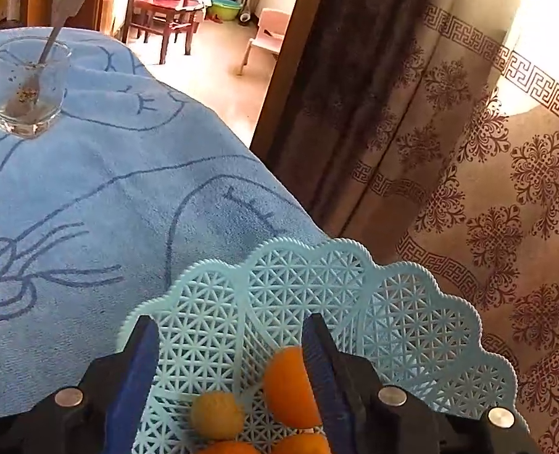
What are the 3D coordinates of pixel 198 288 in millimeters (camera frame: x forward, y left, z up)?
(176, 38, -29)

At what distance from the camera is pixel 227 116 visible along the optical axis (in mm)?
2083

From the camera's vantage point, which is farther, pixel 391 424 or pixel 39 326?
pixel 39 326

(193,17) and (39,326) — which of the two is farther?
(193,17)

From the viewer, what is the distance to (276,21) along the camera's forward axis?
2614 millimetres

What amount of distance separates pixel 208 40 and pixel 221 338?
10.963 ft

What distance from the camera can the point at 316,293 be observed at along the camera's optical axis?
20.7 centimetres

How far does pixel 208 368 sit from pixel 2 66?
28.0 cm

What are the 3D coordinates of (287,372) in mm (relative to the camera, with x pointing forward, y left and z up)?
(170, -5, -68)

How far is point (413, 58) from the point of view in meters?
0.700

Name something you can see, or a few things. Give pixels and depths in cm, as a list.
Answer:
- light-blue lattice basket (419, 314): 20.2 cm
- large orange (287, 394): 16.5 cm
- spoon (28, 89): 24.4 cm

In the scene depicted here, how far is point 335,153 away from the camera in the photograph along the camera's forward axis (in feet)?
3.472

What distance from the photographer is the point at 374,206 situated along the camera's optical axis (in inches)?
35.34

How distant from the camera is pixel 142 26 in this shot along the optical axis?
2.373 m

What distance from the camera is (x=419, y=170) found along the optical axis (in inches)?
32.24

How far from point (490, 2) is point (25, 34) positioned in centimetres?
79.1

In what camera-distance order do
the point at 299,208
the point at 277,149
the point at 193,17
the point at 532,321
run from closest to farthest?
1. the point at 299,208
2. the point at 532,321
3. the point at 277,149
4. the point at 193,17

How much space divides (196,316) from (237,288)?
25mm
